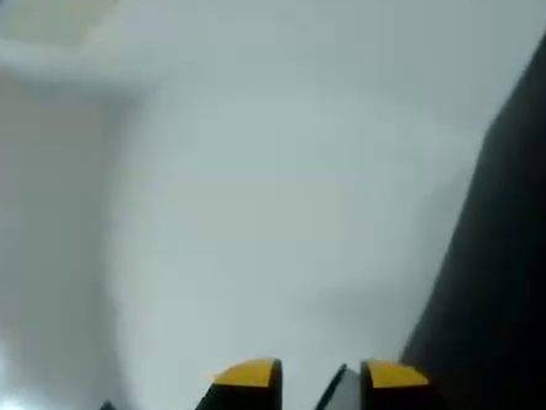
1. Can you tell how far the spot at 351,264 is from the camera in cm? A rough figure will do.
57 cm
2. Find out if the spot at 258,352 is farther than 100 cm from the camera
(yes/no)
No
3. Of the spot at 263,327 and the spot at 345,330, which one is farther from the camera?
The spot at 263,327
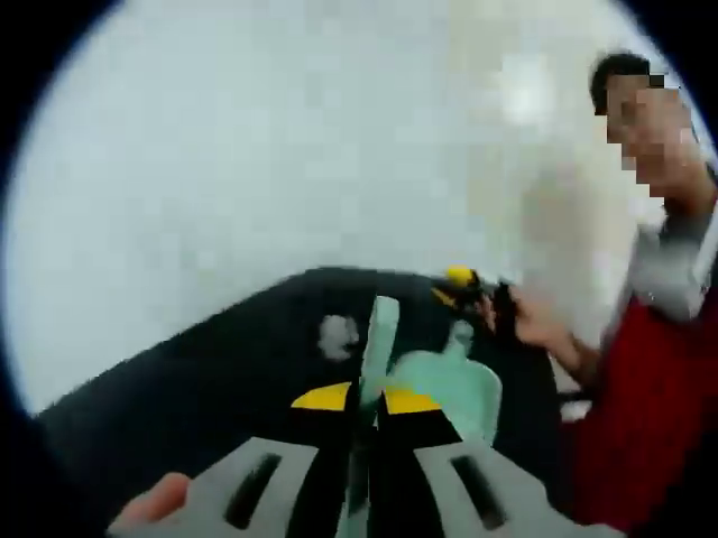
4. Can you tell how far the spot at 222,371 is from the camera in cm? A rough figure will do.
30 cm
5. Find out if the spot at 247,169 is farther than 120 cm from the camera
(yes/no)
No
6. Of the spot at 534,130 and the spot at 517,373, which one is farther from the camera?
The spot at 534,130
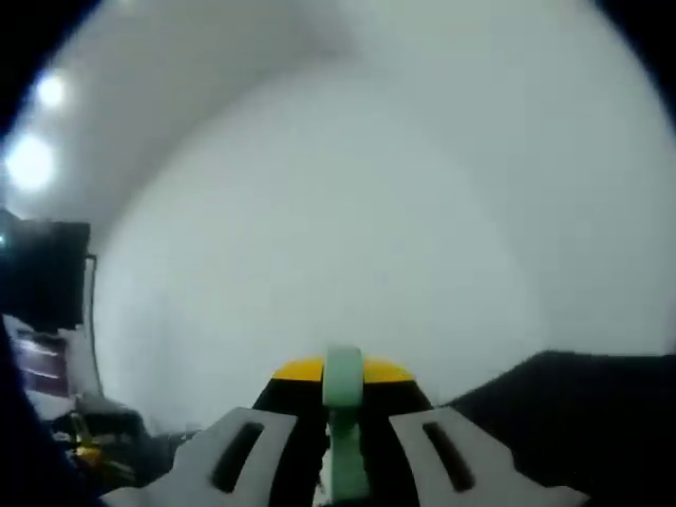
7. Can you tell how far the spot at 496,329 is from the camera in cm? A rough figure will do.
41 cm
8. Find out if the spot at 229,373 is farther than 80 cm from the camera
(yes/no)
No
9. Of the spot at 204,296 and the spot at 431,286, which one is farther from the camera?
The spot at 204,296
